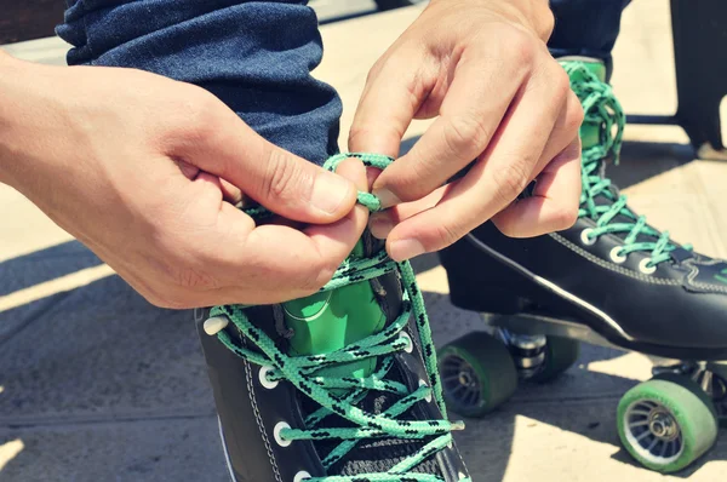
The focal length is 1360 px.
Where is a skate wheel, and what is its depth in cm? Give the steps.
Position in the image: (667, 423)
Endpoints: (617, 418), (716, 428)
Size in pixels = √((716 - 617)² + (428 - 418)²) = 100 px
Actual size ≈ 6.0 cm
Distance from the camera = focal length × actual size / size in pixels = 1360 × 6.0 / 100 = 81.6 cm
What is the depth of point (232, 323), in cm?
70.7
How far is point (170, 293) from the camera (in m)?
0.64
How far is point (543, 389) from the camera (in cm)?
92.4
